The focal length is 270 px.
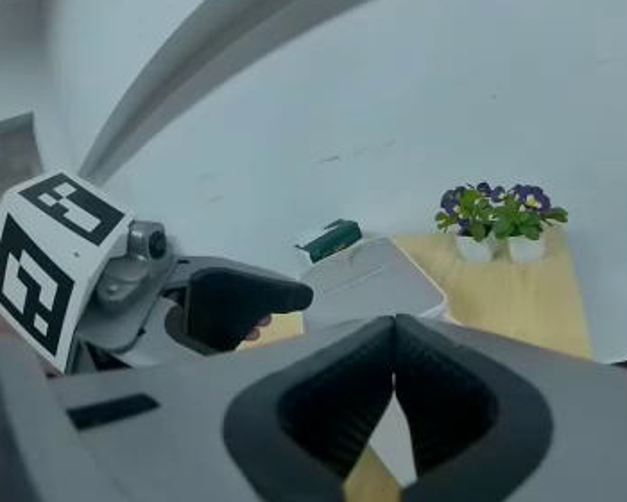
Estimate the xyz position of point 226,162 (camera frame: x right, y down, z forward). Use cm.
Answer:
(-33.1, -31.2, 98.8)

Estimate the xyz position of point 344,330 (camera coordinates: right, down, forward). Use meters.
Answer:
(0.011, 0.030, 0.103)

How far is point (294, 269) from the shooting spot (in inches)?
42.24

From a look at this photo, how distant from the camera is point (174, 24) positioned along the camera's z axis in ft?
1.941

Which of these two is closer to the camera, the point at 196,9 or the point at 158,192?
the point at 196,9

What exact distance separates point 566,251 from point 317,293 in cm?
46.1

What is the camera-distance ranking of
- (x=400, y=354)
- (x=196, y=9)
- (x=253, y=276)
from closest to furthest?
1. (x=400, y=354)
2. (x=253, y=276)
3. (x=196, y=9)

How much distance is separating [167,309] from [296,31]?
0.720m

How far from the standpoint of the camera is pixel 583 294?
1.693 feet

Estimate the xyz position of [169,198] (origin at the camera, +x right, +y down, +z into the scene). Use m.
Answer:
(-0.760, -0.243, 1.403)

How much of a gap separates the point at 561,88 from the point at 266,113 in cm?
78.8

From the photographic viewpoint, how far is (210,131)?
37.83 inches

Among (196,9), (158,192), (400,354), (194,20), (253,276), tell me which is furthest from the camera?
(158,192)

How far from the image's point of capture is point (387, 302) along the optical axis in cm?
38.6

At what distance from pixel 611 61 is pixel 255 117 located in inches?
37.52

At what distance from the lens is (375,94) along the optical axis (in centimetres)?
55.4

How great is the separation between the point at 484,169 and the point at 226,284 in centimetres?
56.8

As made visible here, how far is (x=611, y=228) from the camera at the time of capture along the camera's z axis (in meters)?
0.392

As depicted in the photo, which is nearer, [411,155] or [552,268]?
[552,268]

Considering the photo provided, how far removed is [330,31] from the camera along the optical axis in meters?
0.526

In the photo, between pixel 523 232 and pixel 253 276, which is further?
pixel 523 232

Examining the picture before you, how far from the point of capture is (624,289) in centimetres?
43.9

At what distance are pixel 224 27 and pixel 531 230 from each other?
98.5 cm
